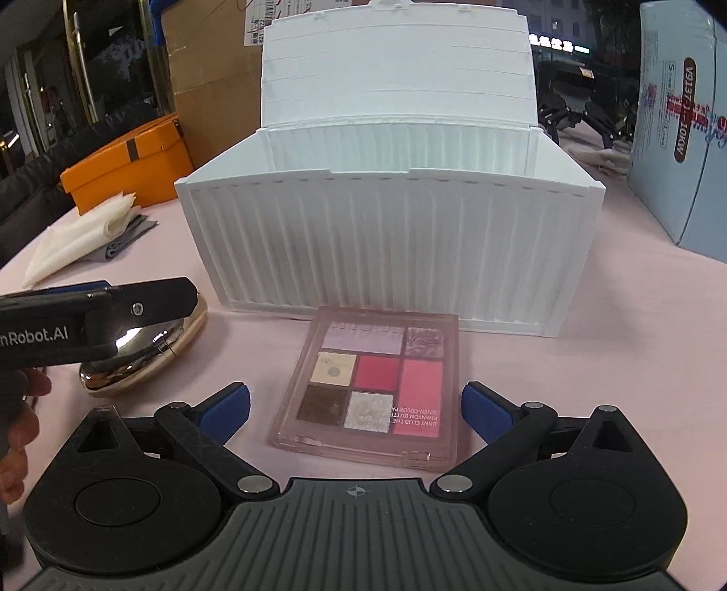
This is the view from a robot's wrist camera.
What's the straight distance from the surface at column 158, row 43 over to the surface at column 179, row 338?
303 cm
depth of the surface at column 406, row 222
15 cm
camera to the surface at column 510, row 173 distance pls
22 cm
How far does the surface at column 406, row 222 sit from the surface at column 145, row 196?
42 cm
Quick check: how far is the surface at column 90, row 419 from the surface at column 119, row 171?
45 cm
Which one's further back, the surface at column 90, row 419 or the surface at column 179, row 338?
the surface at column 179, row 338
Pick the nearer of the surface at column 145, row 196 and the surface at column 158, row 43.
the surface at column 145, row 196
